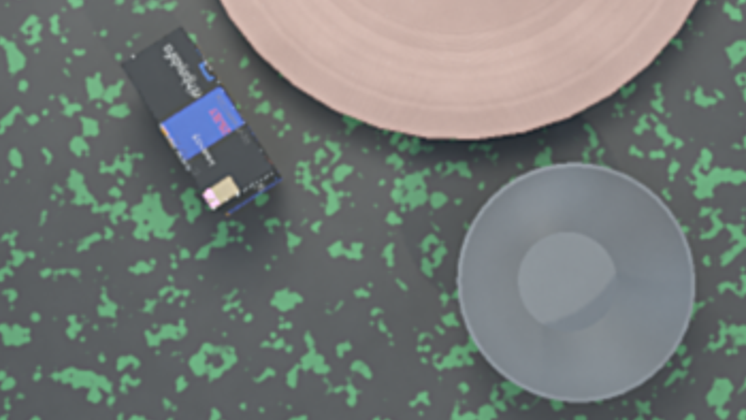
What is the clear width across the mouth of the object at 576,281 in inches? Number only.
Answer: 4
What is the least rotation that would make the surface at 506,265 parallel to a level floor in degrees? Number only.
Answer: 40
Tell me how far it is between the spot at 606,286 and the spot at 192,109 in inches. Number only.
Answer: 8
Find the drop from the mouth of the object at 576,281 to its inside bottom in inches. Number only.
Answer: 1
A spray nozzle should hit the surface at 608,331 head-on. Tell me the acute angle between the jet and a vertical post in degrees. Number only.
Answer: 40
